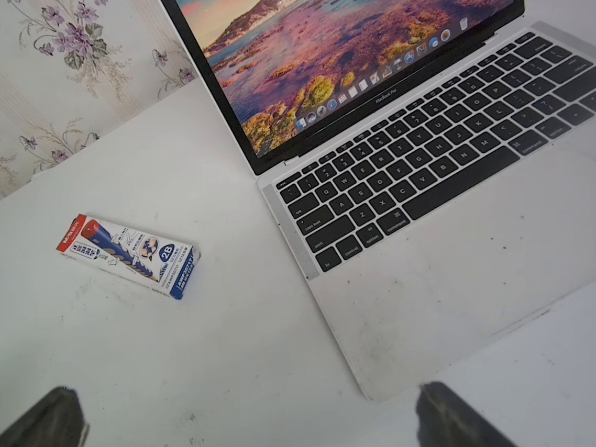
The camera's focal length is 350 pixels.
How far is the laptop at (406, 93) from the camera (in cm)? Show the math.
Actual size: about 30.3 cm
Endpoints: (254, 173), (543, 23)
Size in pixels = sqrt((543 - 254)^2 + (173 - 23)^2) = 326 px
Depth = focal length * actual size / size in pixels = 350 * 30.3 / 326 = 32.5 cm
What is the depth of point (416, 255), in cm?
26.8
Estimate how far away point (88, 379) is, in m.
0.327
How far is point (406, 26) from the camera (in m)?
0.326
